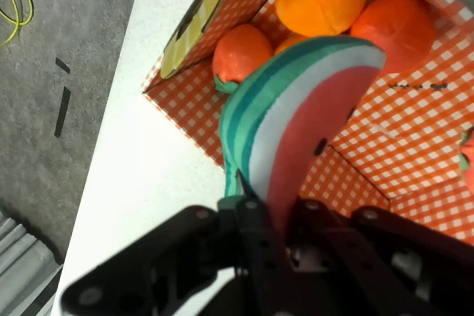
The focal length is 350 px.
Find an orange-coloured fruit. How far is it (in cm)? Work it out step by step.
Position in the image: (322, 4)
Edges: (275, 6), (363, 6)
Span in the image = 363 − 275 = 88 px
Real span ≈ 5.5 cm
Depth = focal length × real span / span in the image = 350 × 5.5 / 88 = 21.9 cm
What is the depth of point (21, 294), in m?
3.77
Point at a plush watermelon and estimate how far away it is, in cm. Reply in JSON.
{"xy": [293, 112], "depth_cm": 11.8}
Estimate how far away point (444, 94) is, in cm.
25.7
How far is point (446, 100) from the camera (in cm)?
25.8
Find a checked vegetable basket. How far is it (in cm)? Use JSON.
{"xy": [426, 121], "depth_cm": 27.4}
